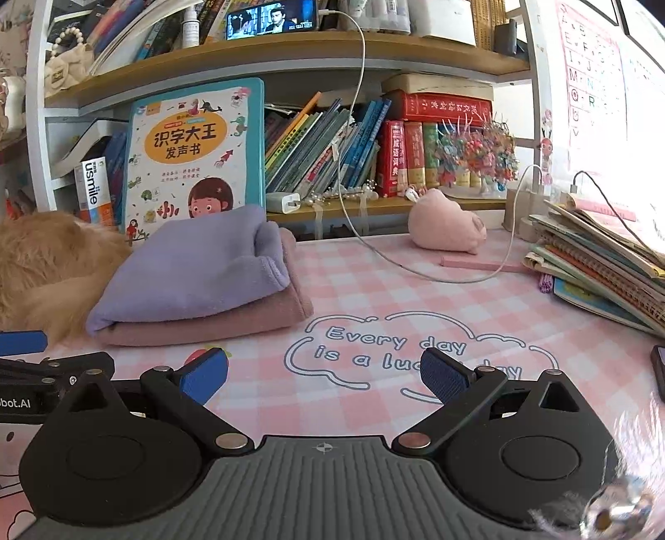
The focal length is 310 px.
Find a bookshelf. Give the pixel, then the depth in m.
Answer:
(332, 158), 0.511 m

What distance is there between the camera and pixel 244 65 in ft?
1.45

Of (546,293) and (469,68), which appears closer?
(546,293)

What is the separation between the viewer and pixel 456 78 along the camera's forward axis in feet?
1.51

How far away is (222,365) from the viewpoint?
0.12 meters

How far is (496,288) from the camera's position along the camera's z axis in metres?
0.30

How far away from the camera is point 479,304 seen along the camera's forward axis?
10.72 inches

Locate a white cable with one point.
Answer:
[415, 271]

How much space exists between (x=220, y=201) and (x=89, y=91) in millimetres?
347

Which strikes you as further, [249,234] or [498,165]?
[498,165]

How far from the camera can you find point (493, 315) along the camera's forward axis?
0.25 m

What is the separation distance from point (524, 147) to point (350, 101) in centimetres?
35.1

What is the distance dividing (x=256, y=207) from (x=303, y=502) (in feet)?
1.26

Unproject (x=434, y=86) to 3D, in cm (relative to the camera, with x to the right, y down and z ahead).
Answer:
(20.1, -34.9, 46.2)

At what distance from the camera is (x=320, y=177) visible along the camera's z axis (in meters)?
0.52

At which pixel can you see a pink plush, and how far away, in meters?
(444, 224), 0.376 meters

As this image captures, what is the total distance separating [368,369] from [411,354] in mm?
36

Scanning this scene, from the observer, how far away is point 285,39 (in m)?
0.35

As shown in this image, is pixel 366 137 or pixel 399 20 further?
pixel 366 137

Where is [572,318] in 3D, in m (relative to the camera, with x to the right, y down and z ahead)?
(0.245, 0.040, 0.231)
